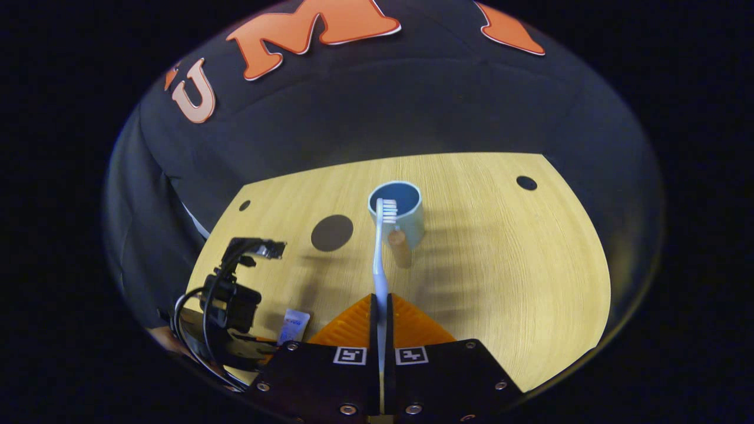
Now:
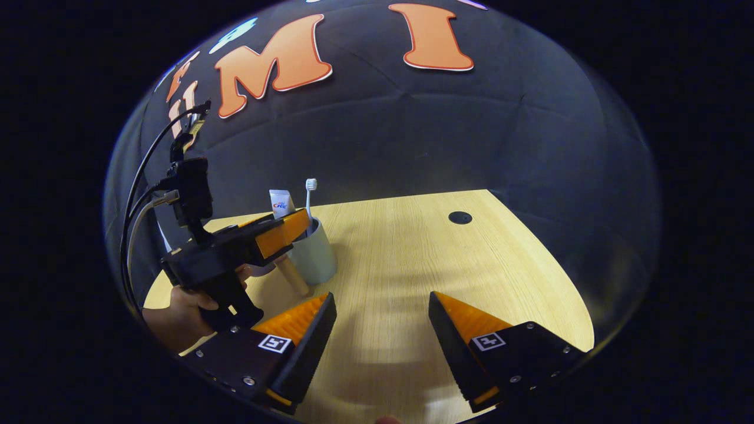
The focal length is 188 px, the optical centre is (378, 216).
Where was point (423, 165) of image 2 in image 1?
[492, 127]
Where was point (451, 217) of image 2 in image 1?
[518, 181]
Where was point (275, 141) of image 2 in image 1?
[329, 94]
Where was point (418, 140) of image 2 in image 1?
[492, 104]
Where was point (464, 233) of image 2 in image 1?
[533, 200]
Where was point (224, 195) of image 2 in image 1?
[261, 158]
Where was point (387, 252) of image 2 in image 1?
[473, 214]
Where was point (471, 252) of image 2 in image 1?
[538, 219]
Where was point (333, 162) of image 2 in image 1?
[401, 117]
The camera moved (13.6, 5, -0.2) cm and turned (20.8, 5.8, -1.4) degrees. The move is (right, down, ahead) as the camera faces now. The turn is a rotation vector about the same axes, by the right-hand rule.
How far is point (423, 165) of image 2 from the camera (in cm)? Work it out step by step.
Match in image 1: (492, 127)
Lens distortion: too large to triangulate
Depth ≈ 46.1 cm
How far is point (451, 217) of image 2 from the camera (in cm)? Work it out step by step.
Match in image 1: (518, 181)
Lens distortion: too large to triangulate
Depth ≈ 40.5 cm
